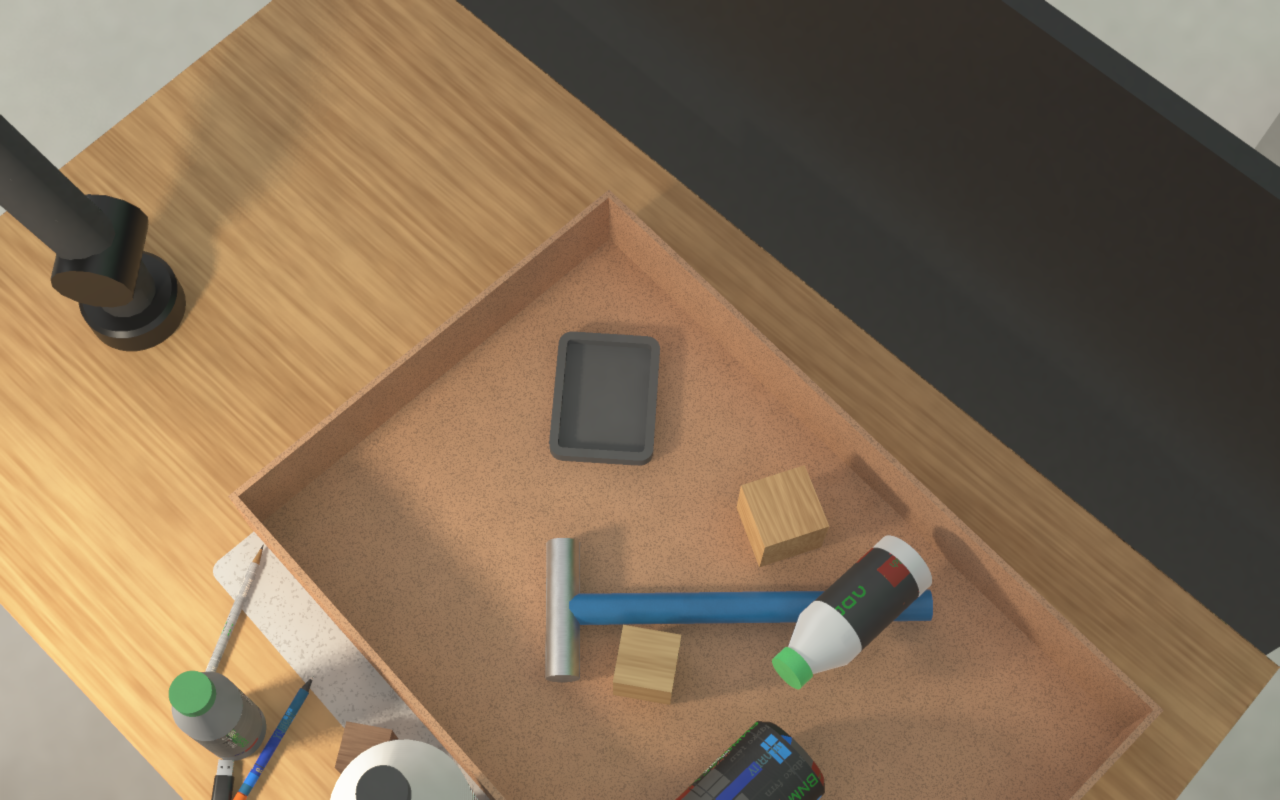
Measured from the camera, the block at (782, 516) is 1.22 meters away.
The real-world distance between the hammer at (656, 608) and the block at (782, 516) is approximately 0.12 meters.
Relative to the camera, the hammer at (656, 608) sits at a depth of 1.22 meters.
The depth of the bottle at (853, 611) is 1.16 meters.
